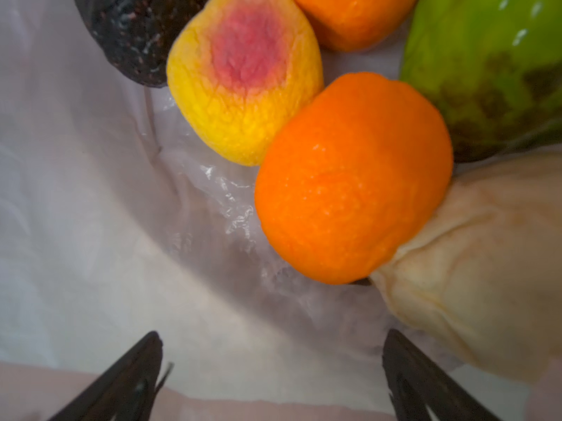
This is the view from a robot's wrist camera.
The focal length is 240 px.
### On the image's horizontal axis, does the cream bumpy ball seen at (488, 255) fall left or right of the tangerine seen at (353, 178)?
(A) right
(B) left
(A) right

### Horizontally in the image, which side of the gripper is the dark avocado seen at (135, 39) on?
(A) right
(B) left
(B) left

### With respect to the image's vertical axis, is the green fruit seen at (510, 66) displaced down or up from the tangerine seen at (353, 178)?
(A) up
(B) down
(A) up

### Given the location of the green fruit seen at (510, 66), what camera-frame translation (left/right, up/down, forward/back) would bring the dark avocado seen at (135, 39) to it?
(A) right 11.9 centimeters / up 3.1 centimeters / back 3.6 centimeters
(B) left 11.9 centimeters / up 3.1 centimeters / back 3.6 centimeters
(C) left 11.9 centimeters / down 3.1 centimeters / back 3.6 centimeters
(D) right 11.9 centimeters / down 3.1 centimeters / back 3.6 centimeters
(D) right 11.9 centimeters / down 3.1 centimeters / back 3.6 centimeters

### Down or up — which way should the gripper shift in the frame to approach the cream bumpy ball seen at (488, 255)?
(A) up
(B) down
(A) up

